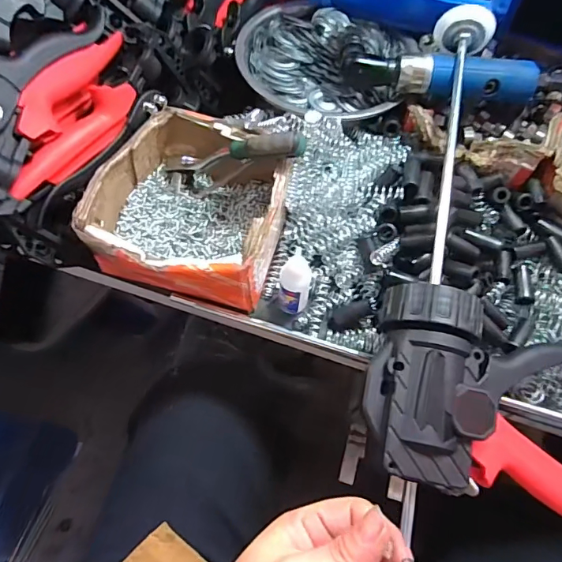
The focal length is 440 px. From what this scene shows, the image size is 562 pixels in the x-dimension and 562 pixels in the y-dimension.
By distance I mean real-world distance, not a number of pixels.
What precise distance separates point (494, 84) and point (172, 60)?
30.1 cm

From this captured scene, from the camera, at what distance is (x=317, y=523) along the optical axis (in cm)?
24.4

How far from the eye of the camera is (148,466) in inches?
16.23

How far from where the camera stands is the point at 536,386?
14.10 inches

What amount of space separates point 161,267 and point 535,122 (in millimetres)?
386

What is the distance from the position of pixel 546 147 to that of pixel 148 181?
37.3 cm

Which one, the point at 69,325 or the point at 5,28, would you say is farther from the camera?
the point at 69,325

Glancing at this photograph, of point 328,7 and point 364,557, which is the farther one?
point 328,7

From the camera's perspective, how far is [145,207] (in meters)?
0.41

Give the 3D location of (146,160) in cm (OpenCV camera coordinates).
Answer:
(-12.5, -11.2, 41.1)

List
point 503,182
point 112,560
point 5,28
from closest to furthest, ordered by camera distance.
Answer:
point 5,28 → point 112,560 → point 503,182

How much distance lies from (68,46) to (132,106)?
62 mm

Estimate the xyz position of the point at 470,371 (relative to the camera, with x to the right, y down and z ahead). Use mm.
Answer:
(126, 60, 294)

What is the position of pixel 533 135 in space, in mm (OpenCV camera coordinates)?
(245, -142, 429)

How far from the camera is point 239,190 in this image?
1.450 ft

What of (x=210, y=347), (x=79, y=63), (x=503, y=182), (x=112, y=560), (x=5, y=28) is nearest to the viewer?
(x=5, y=28)

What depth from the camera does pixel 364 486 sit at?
44.4 centimetres

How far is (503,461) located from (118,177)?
14.61 inches

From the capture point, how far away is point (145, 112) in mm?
396

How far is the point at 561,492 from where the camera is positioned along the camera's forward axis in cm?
29.7

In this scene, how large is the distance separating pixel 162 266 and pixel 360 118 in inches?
9.36

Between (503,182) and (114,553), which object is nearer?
(114,553)

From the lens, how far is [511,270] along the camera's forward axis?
15.64 inches
